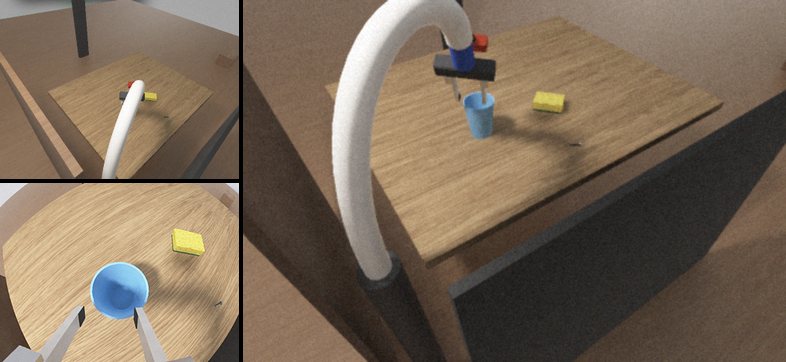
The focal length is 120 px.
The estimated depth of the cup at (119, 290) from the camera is 280 millimetres.
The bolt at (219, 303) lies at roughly 244 millimetres from the camera.
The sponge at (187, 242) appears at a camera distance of 281 millimetres.
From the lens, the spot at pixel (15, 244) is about 366 millimetres away.
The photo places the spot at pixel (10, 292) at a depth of 295 millimetres.
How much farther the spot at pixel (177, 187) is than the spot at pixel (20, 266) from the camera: 104 millimetres.
